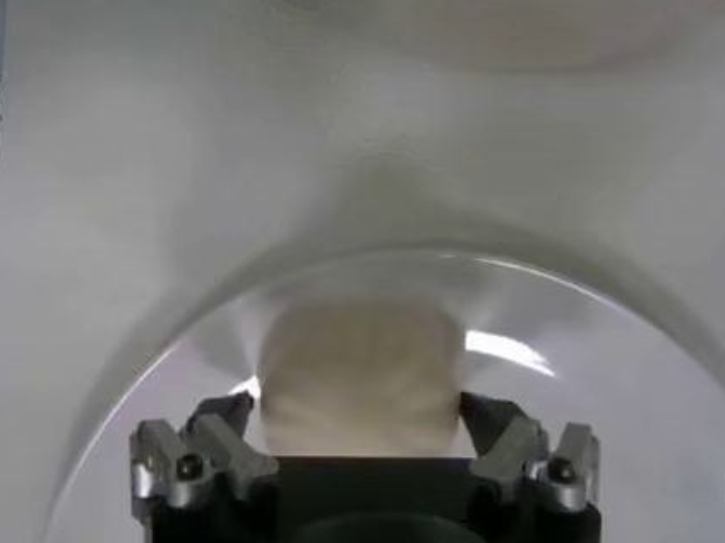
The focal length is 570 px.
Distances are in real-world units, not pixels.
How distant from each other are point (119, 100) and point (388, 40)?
0.131 meters

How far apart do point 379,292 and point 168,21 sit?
168mm

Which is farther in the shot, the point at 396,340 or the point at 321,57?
the point at 321,57

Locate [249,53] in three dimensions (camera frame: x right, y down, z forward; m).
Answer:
(-0.054, -0.104, 0.268)

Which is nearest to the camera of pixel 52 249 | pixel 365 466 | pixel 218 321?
pixel 365 466

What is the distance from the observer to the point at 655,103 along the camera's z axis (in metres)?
0.270

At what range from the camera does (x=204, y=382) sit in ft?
0.751

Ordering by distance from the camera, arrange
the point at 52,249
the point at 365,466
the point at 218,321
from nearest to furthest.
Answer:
the point at 365,466, the point at 218,321, the point at 52,249

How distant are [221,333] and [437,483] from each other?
10.9cm

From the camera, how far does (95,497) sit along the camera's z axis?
22.2cm

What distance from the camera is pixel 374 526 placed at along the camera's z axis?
0.135 m

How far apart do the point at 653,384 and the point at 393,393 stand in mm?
106

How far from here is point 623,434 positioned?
0.244 metres

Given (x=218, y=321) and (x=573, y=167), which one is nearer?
(x=218, y=321)

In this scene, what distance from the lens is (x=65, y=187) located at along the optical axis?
26.0 cm

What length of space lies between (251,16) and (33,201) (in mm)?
136

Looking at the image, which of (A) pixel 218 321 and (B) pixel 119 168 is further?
(B) pixel 119 168

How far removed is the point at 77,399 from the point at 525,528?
0.660 feet

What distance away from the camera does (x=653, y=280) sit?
0.860ft

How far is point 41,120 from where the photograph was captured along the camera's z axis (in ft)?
0.865

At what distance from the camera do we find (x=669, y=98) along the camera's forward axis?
27.0cm

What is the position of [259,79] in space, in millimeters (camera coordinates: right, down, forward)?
(-49, -91, 267)

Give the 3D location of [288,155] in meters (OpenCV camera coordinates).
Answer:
(-0.035, -0.054, 0.264)
